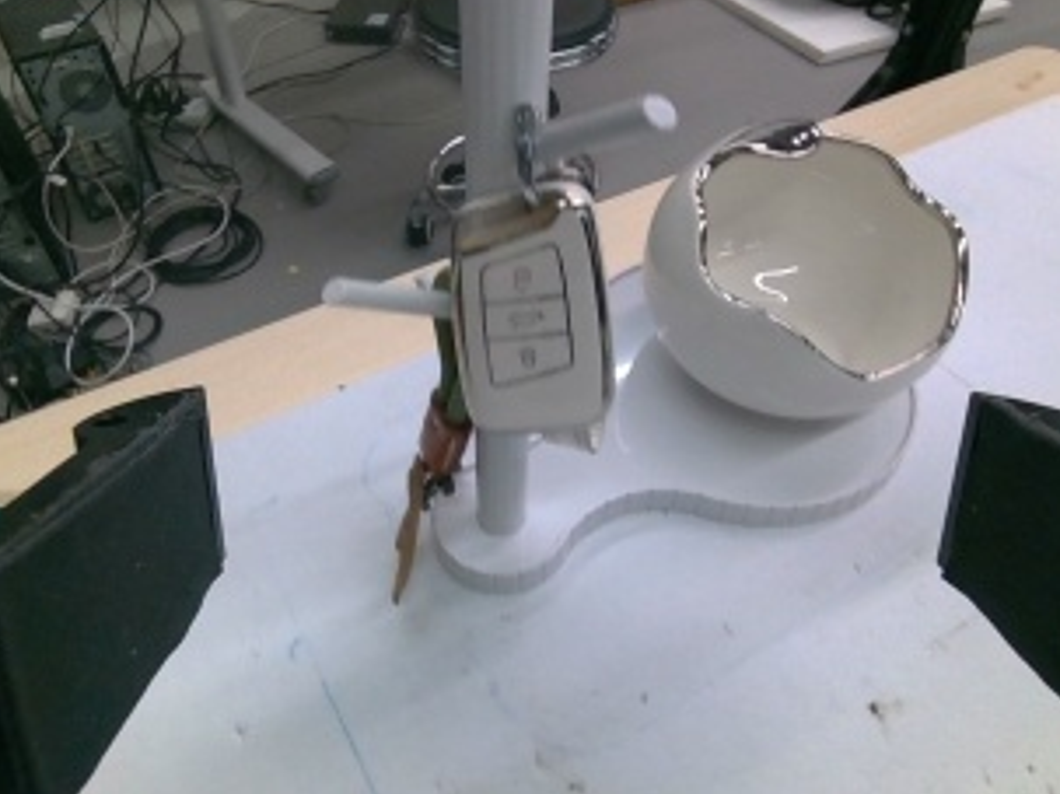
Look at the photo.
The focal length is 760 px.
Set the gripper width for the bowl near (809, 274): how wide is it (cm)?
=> 12.3 centimeters
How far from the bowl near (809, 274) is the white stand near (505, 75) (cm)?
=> 25.6 centimeters
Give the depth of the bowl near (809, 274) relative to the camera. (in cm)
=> 37.1 centimeters
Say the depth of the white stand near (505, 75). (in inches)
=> 6.4 inches
